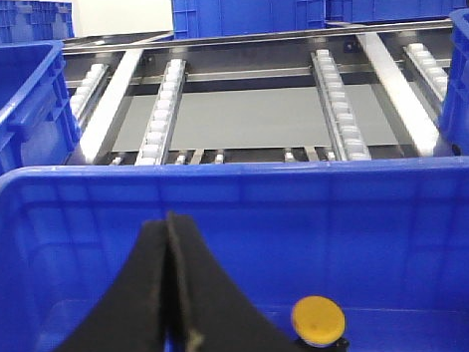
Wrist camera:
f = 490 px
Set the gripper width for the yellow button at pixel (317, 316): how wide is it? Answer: About 0.04m across.
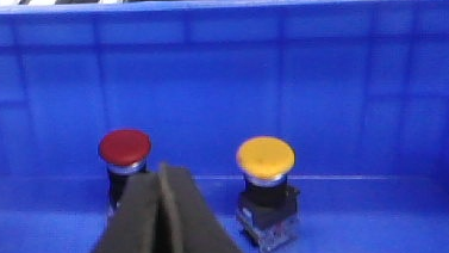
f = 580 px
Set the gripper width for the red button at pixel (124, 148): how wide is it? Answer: About 0.04m across.
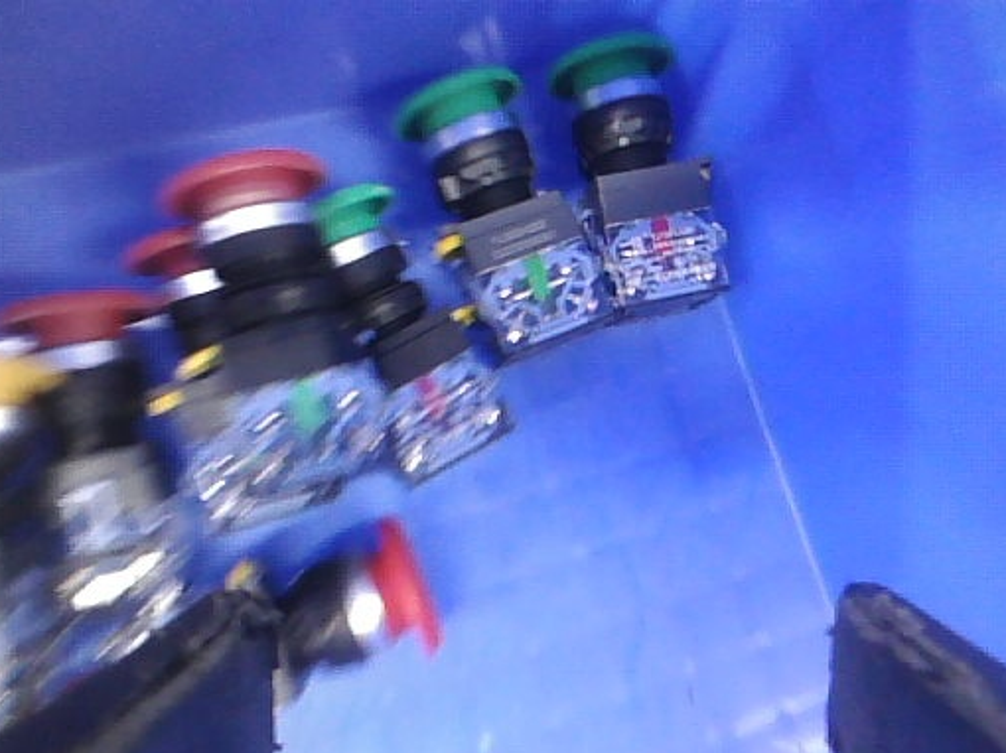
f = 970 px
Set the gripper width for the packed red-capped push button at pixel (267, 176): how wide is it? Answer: About 0.01m across.
